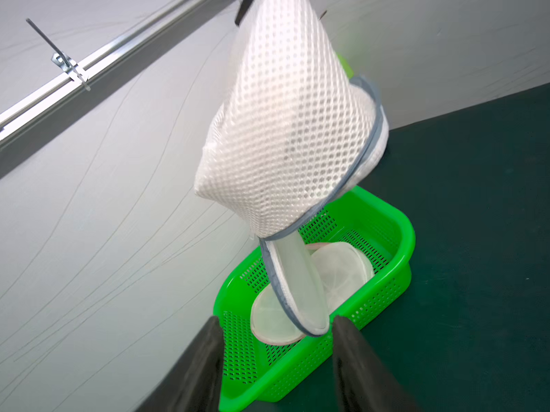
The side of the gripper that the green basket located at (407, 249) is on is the right.
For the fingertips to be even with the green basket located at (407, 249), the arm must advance 16.3 centimeters.
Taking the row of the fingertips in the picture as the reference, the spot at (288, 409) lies below it.
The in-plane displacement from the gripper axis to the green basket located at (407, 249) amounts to 15.7 centimeters to the right and 9.1 centimeters down.
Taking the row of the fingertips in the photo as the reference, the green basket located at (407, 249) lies above it.
